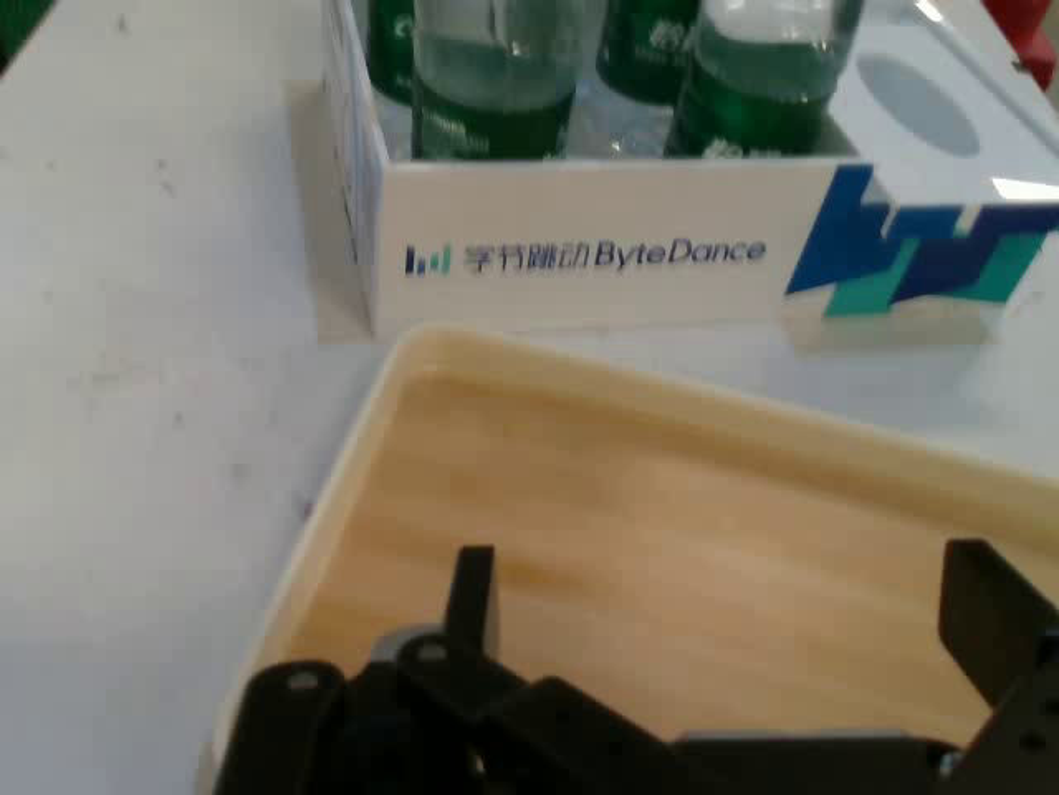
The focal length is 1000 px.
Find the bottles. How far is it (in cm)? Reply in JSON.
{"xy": [495, 75], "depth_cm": 34.1}
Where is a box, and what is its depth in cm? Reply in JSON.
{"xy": [579, 247], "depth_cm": 39.5}
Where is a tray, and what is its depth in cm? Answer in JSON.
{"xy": [695, 530], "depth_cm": 35.7}
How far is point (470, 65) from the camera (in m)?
0.340
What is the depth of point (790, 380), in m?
0.422
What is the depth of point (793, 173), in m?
0.390
